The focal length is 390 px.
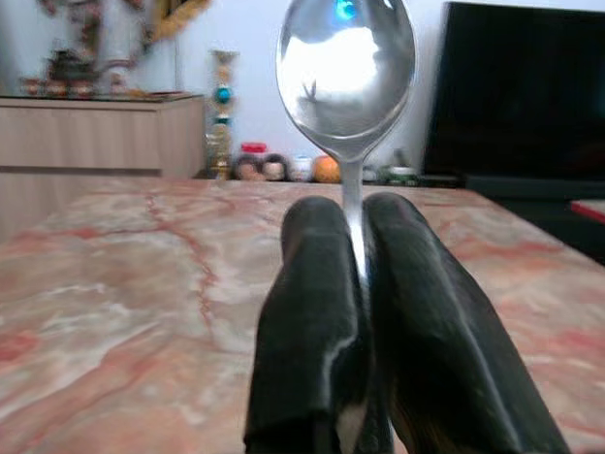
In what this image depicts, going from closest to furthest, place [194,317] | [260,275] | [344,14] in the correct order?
[344,14], [194,317], [260,275]

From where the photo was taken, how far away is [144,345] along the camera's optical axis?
0.345 metres

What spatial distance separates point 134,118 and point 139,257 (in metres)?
0.551

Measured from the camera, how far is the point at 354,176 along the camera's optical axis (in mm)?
108

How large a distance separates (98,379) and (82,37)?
1170 millimetres

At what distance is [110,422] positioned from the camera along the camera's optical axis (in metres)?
0.269

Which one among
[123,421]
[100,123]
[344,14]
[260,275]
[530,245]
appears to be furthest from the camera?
[100,123]

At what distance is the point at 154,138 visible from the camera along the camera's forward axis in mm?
954

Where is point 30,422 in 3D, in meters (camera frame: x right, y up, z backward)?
(-0.185, -0.133, -0.267)

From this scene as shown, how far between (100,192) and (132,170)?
0.220 m

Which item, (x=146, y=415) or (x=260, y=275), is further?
(x=260, y=275)

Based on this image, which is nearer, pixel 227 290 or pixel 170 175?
pixel 227 290

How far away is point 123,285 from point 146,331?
0.100 metres

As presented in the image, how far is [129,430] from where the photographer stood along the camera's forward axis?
26.3 cm

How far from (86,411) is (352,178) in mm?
278

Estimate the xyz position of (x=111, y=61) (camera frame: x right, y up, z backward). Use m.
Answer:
(-0.568, 0.491, -1.149)

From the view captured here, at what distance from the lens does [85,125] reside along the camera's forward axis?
93.2 cm

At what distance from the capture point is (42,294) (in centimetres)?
41.8

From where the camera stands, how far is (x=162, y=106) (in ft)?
3.095

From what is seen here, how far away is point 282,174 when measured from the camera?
4.827ft

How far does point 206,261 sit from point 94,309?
148 mm

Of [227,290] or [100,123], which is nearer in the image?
[227,290]

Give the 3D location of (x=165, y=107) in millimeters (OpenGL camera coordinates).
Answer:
(-343, 300, -975)
